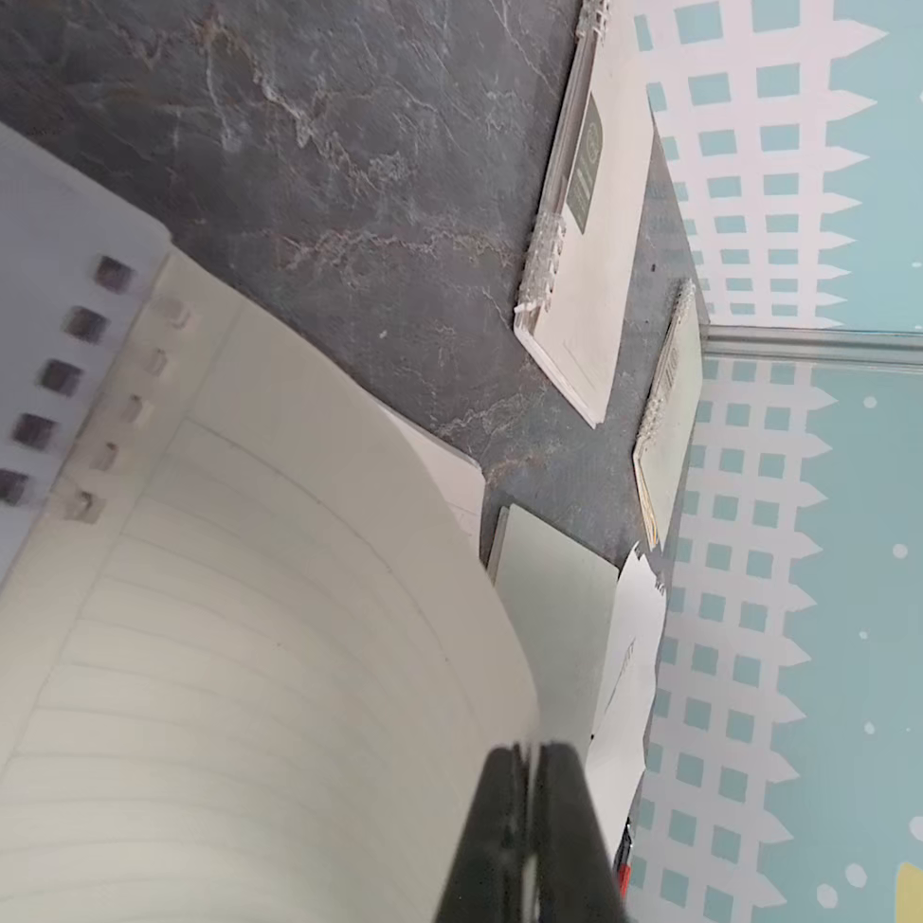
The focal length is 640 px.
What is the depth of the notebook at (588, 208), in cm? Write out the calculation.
Physical size ≈ 21.4 cm
Edges: (556, 385), (627, 4)
Size in the image = sqrt((627 - 556)^2 + (385 - 4)^2) = 388 px
Depth = focal length * physical size / size in the image = 640 * 21.4 / 388 = 35.3 cm
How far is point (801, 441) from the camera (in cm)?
81.7
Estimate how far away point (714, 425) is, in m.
0.865
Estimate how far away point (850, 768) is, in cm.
70.0
